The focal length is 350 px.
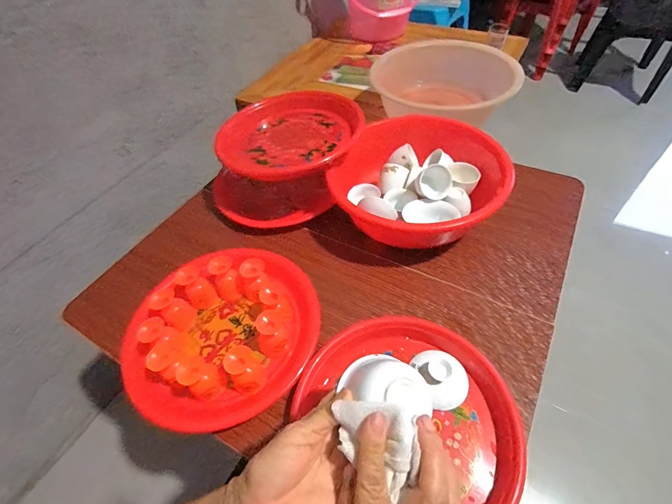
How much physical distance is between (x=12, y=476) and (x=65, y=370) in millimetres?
280

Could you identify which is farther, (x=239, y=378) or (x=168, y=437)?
(x=168, y=437)

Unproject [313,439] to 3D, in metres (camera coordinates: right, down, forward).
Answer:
(-0.017, 0.144, 0.266)

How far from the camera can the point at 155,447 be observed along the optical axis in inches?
41.94

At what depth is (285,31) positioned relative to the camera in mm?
1126

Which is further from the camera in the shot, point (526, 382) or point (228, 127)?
point (228, 127)

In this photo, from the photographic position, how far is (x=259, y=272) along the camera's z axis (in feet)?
1.597

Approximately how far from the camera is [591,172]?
217.3cm

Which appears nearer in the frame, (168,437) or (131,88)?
(131,88)

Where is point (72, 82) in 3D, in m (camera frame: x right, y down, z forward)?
(-0.519, -0.334, 0.682)

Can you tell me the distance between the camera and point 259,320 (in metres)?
0.434

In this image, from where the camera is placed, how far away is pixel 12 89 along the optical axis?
601 millimetres

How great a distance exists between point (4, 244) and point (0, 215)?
0.201ft

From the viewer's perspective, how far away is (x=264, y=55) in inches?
42.42

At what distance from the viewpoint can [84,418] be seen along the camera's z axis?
940 millimetres

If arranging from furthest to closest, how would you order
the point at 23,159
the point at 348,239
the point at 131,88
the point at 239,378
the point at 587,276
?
the point at 587,276 > the point at 131,88 > the point at 23,159 > the point at 348,239 > the point at 239,378

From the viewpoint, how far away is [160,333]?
0.449 meters

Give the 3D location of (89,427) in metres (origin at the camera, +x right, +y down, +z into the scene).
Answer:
(-0.682, 0.485, 0.955)

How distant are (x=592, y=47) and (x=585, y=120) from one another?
0.353 metres

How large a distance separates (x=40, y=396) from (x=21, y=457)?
0.540 ft

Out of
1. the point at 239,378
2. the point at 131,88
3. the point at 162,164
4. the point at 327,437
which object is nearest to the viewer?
the point at 327,437

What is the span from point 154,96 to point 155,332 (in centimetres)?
63.4

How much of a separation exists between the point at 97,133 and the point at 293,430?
78.4cm
